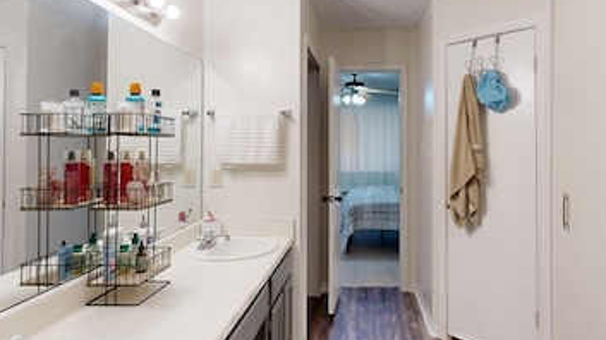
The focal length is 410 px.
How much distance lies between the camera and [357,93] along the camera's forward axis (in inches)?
186

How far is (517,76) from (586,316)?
135cm

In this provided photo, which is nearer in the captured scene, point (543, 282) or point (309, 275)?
point (543, 282)

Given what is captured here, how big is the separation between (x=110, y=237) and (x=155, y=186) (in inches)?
9.0

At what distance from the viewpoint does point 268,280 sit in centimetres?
193

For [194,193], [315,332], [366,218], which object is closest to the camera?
[194,193]

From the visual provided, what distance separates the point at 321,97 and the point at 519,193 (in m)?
1.97

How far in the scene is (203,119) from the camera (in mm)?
2530

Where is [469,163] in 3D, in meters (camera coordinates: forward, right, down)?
(2.52, 1.08, -0.04)

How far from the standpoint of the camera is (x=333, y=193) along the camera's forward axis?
311 centimetres

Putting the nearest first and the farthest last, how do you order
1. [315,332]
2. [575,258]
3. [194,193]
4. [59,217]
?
1. [59,217]
2. [575,258]
3. [194,193]
4. [315,332]

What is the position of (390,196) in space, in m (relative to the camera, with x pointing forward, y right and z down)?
(5.22, 1.16, 0.32)

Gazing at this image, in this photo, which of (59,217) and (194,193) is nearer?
(59,217)

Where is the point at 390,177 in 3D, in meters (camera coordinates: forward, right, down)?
(6.51, 1.45, 0.10)

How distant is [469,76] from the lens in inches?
99.8

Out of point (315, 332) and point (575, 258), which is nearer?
point (575, 258)

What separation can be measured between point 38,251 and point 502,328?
2463 mm

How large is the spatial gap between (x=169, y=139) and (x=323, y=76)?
1.83m

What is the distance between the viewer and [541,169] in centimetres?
222

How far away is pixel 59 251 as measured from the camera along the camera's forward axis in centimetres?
145

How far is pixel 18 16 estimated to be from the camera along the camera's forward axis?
4.13 feet

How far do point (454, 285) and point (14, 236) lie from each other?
2.45 m

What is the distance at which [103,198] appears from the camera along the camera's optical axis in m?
1.57
